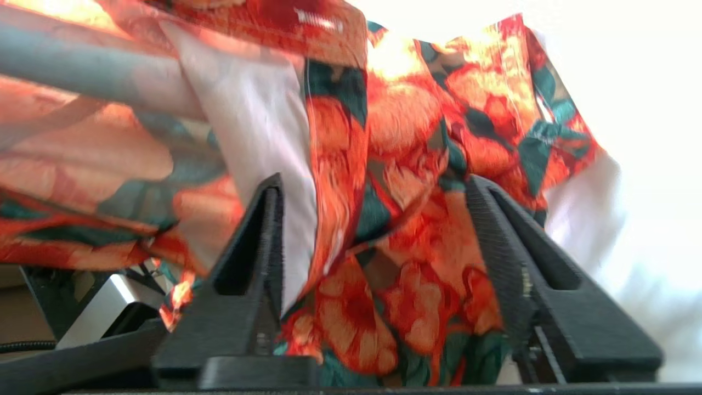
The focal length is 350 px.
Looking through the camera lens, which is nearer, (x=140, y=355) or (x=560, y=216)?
(x=560, y=216)

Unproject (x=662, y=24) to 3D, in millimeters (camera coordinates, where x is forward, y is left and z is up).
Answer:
(221, -196, 111)

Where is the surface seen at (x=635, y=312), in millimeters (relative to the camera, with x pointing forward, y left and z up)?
(220, -178, -71)

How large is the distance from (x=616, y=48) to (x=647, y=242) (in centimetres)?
12.9

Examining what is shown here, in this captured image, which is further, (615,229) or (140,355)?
(140,355)

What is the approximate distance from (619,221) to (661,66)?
101 millimetres

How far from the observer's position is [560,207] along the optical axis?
0.816 feet

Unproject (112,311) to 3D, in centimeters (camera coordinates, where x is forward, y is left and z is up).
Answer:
(47.0, 32.1, -15.0)

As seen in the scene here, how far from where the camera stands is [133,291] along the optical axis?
472mm

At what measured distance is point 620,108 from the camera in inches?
9.13

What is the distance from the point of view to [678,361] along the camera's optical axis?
209mm

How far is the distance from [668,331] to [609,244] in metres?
0.058

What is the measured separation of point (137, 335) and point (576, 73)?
51.4 centimetres

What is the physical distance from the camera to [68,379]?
1.069 feet

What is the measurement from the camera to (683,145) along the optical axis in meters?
0.213

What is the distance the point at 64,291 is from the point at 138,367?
0.261 m

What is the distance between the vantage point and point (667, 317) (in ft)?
0.696

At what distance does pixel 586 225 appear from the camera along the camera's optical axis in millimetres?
237

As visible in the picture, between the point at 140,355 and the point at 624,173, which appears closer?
the point at 624,173

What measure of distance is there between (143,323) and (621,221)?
21.12 inches

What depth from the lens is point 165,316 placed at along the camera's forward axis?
440 mm
